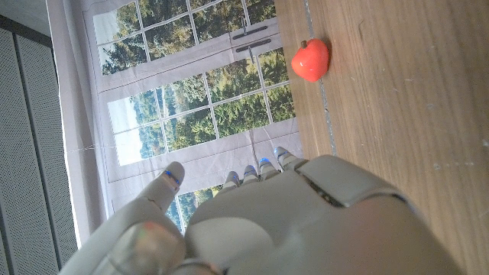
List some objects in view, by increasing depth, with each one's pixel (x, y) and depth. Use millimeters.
red toy apple: [310, 62]; 276 mm
printed window curtain: [145, 85]; 648 mm

